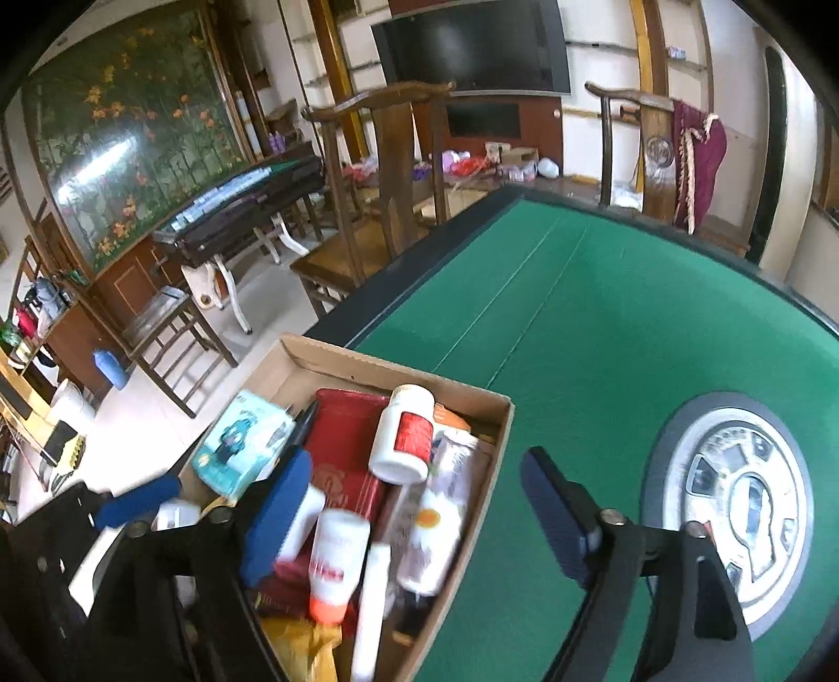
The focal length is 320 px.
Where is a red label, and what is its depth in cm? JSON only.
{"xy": [404, 435], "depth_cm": 17.6}
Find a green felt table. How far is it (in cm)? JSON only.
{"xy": [602, 314], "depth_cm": 28.4}
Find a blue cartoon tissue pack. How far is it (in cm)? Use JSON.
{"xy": [241, 446], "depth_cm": 18.9}
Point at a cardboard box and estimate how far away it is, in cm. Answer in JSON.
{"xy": [366, 364], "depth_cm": 23.7}
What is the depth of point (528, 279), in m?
0.338
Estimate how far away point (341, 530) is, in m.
0.141
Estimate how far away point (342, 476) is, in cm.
18.8
